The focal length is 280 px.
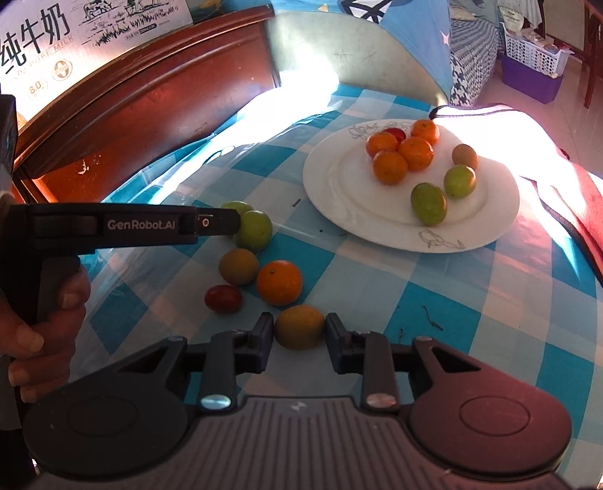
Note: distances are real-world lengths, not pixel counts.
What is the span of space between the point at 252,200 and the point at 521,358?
259 mm

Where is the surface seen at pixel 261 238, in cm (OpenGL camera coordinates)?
(-2.6, 1.1, -20.5)

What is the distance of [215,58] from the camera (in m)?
0.345

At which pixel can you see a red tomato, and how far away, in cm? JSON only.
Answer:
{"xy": [223, 299], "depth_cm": 18.4}

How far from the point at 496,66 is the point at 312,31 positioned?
167.4 cm

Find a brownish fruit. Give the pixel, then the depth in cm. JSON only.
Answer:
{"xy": [464, 155], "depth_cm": 21.7}

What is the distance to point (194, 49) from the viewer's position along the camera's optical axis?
0.307 metres

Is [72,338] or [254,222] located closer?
[72,338]

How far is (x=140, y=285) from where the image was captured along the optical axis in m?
0.229

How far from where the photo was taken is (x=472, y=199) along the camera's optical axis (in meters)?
0.201

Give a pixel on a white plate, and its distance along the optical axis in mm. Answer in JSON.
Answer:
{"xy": [332, 196], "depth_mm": 227}

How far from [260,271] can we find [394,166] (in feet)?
0.464

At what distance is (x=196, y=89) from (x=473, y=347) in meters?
0.451

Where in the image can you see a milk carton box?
(75,45)

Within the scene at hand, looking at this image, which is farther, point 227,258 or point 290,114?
point 290,114

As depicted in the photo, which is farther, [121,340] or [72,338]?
[121,340]

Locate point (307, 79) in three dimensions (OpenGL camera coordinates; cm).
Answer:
(1.9, 31.8, -44.3)

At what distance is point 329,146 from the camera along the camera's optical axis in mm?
277

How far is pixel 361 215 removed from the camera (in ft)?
0.684

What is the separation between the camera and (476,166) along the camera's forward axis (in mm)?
216

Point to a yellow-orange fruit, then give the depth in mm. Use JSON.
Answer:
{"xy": [300, 327], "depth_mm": 131}

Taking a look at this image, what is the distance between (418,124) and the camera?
25.3 centimetres
